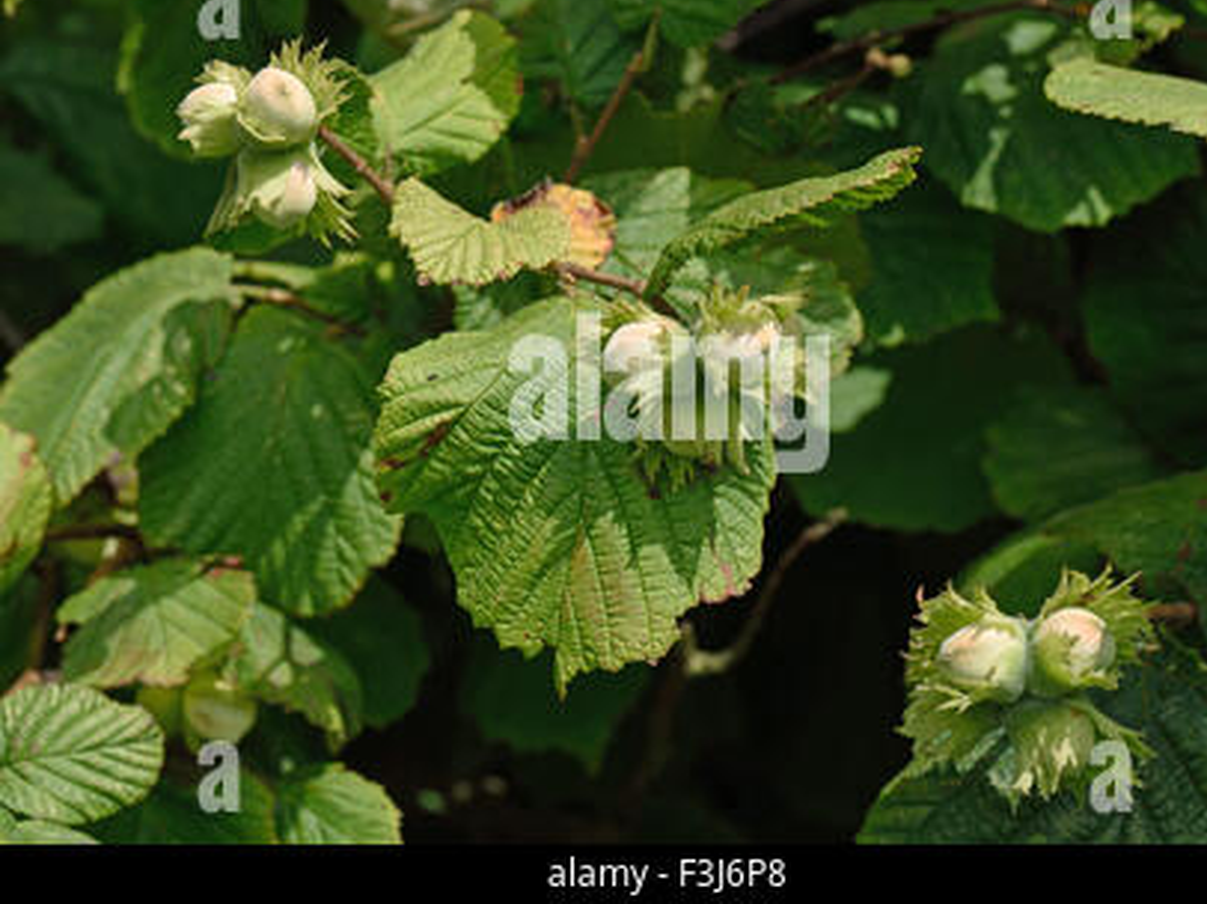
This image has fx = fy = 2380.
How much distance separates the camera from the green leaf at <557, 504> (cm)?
About 40.5 cm from the camera.
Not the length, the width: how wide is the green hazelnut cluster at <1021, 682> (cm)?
Something like 4.4 cm.
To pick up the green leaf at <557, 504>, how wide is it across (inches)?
That'd be about 2.6 in.
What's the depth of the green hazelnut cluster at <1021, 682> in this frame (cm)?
39.3 cm from the camera.
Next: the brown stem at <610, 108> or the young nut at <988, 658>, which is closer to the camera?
The young nut is nearer.
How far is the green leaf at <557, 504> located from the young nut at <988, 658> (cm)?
Close to 7.7 cm.
